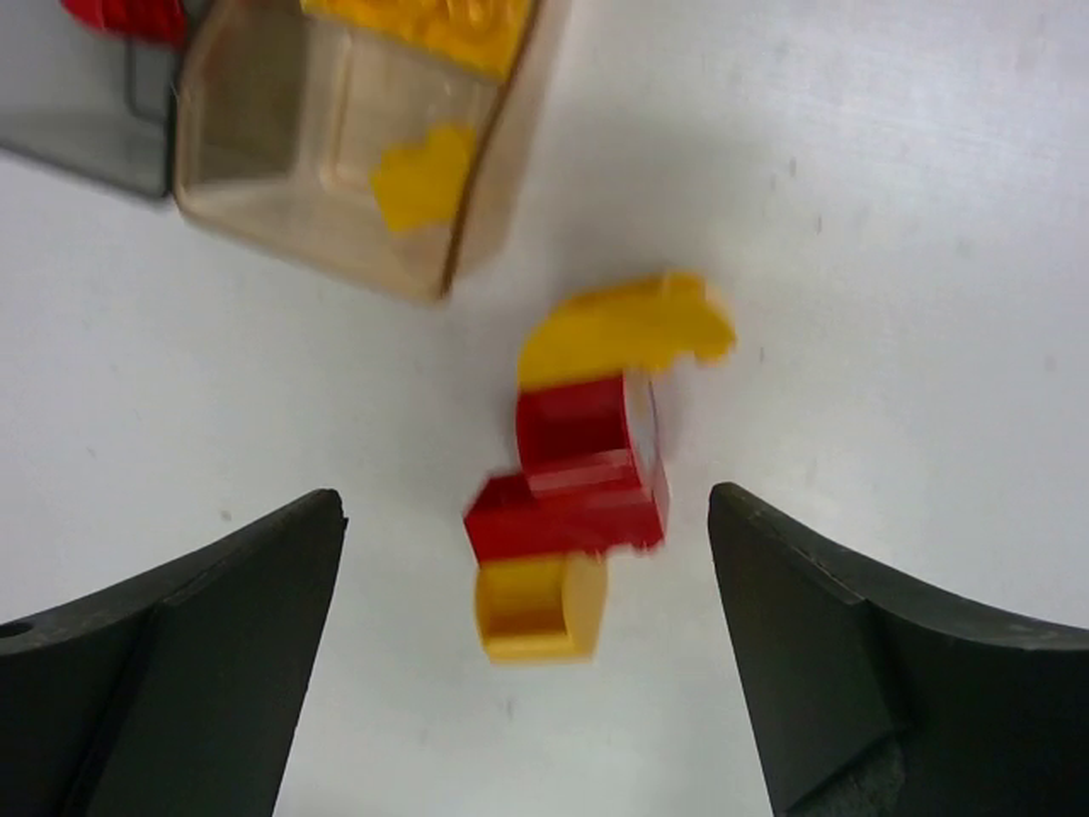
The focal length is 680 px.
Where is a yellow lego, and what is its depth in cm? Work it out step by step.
Location: (603, 332)
Opposite edges: (522, 349), (723, 310)
Size in pixels = sqrt((723 - 522)^2 + (349 - 310)^2) = 205 px
Actual size ≈ 5.6 cm
Distance = focal length * actual size / size in pixels = 680 * 5.6 / 205 = 18.6 cm
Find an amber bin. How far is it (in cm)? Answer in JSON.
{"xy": [296, 101], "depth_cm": 21.7}
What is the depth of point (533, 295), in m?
0.235
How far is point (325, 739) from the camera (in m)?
0.350
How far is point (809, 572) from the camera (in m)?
0.094
